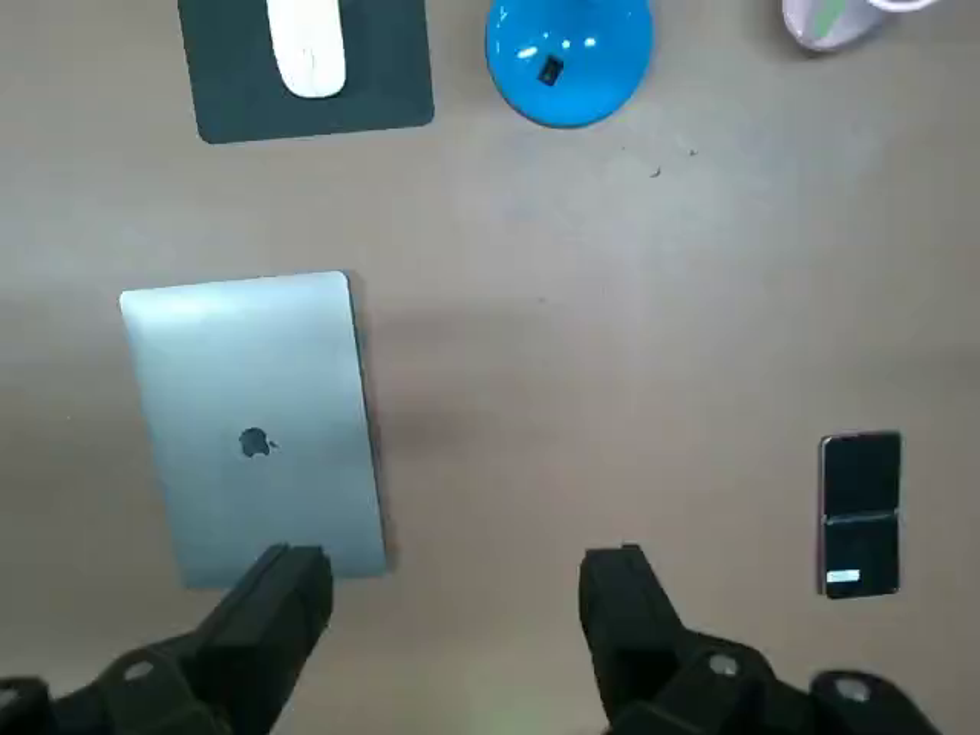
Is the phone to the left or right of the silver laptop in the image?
Right
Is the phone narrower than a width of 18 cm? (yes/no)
Yes
